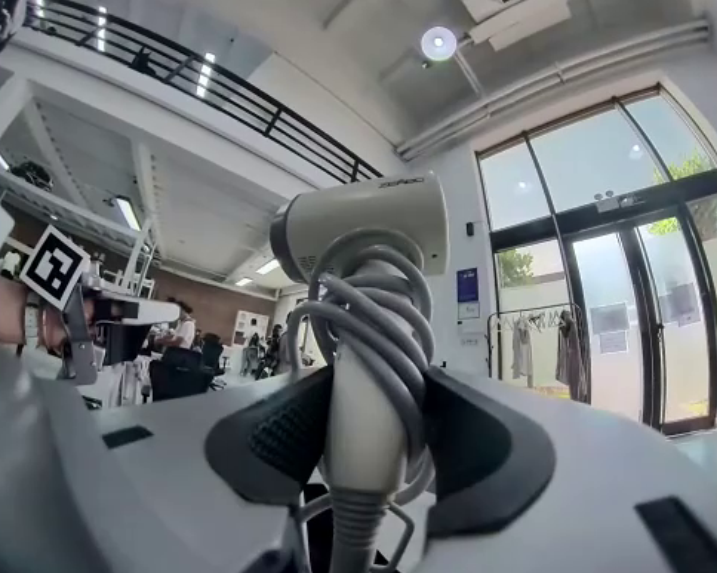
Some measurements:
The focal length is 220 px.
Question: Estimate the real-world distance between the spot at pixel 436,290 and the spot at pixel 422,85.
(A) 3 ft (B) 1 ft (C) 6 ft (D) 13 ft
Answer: (D) 13 ft

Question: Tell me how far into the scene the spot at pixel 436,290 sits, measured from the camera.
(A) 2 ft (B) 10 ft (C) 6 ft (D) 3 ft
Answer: (B) 10 ft

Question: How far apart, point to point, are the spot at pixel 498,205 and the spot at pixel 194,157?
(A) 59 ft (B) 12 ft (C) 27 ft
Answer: (B) 12 ft

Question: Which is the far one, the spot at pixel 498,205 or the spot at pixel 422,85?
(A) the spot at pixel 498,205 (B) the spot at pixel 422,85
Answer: (B) the spot at pixel 422,85

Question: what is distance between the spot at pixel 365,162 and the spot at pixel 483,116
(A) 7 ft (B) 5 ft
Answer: (A) 7 ft

